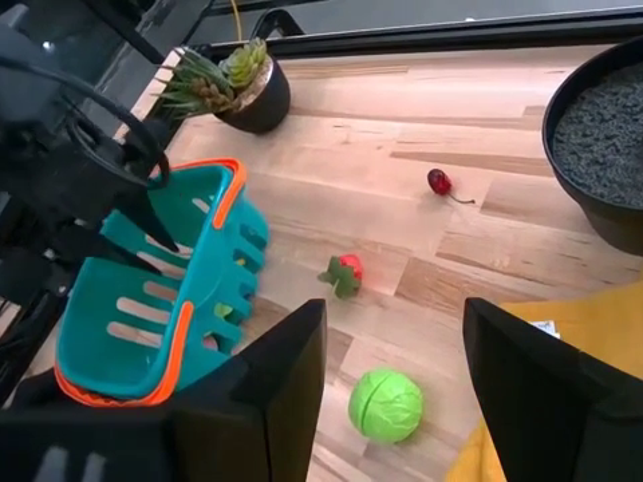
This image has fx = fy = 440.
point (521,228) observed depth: 33 cm
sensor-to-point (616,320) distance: 25 cm
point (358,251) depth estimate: 41 cm
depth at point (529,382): 7 cm
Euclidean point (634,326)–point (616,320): 1 cm
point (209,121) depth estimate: 67 cm
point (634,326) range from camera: 24 cm
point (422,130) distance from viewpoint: 44 cm
